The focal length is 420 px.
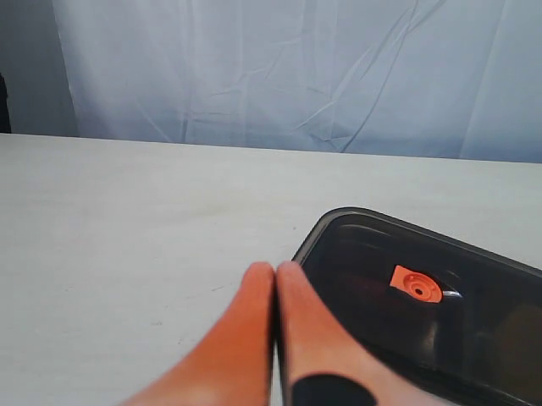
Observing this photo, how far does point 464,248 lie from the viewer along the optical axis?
38.9 cm

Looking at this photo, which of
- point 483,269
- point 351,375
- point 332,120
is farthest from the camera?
point 332,120

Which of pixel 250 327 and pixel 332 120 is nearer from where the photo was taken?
pixel 250 327

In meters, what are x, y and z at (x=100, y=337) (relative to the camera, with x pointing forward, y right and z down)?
(0.337, -0.135, 0.123)

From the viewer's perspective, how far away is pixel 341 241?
0.39 meters

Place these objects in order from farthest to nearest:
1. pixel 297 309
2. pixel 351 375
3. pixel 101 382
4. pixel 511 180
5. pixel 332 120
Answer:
pixel 332 120
pixel 511 180
pixel 101 382
pixel 297 309
pixel 351 375

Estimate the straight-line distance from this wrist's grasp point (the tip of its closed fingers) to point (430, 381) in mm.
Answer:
256

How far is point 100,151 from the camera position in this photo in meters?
0.64

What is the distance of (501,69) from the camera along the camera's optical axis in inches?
27.37

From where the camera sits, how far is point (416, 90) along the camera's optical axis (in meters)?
0.72

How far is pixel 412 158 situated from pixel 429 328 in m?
0.40

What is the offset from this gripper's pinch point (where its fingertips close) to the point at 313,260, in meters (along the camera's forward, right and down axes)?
(0.233, 0.036, 0.033)

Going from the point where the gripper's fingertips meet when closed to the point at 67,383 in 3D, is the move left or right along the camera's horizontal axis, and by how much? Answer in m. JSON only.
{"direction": "left", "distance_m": 0.146}

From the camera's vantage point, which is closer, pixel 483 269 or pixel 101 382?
pixel 101 382

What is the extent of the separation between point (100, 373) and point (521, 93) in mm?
745

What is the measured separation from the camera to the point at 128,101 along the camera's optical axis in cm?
72.7

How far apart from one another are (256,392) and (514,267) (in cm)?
39.1

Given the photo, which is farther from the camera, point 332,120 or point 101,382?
point 332,120

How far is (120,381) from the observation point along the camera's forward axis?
0.998 feet

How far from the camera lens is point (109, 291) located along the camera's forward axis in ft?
1.25

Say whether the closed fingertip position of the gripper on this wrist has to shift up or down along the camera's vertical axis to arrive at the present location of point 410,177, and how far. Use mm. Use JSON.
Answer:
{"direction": "up", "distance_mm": 43}

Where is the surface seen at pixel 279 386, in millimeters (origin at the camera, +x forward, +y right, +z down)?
(305, 8, 147)

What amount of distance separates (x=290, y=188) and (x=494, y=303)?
28.6cm

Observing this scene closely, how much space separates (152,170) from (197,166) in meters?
0.07

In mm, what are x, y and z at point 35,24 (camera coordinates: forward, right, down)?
(661, -366, -250)

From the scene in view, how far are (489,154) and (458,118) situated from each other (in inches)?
3.97

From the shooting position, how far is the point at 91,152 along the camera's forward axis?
0.64 meters
